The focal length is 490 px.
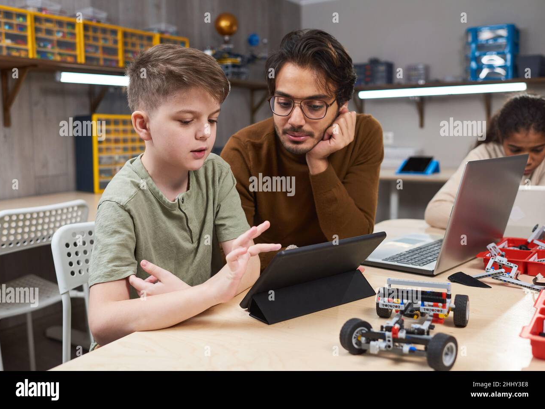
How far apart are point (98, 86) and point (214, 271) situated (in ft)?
7.00

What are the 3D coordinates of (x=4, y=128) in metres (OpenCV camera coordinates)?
(-1.37, -0.39, 2.51)

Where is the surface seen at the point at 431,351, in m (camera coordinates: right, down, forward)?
(0.20, 0.19, 0.63)

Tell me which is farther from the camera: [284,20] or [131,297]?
[284,20]

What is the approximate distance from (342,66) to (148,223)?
28.0 inches

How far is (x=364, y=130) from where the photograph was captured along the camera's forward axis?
149 cm

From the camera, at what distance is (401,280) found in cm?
85

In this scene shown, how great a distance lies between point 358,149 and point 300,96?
11.4 inches

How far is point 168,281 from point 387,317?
15.1 inches

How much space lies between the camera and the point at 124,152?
2.81 meters

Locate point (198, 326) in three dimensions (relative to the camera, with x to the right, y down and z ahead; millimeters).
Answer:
(-122, 200, 809)

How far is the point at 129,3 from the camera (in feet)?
10.1

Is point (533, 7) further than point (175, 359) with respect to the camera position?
Yes

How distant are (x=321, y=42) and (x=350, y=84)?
0.51 feet

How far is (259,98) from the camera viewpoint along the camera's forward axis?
4.16 meters

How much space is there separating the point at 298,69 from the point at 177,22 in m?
2.42

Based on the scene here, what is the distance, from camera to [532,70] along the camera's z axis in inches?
131

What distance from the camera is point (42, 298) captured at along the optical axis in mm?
1912

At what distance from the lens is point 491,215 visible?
1.20m

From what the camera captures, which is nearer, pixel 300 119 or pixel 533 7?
pixel 300 119

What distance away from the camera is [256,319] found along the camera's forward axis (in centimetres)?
83

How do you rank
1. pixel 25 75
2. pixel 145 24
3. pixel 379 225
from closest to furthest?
pixel 379 225 → pixel 25 75 → pixel 145 24
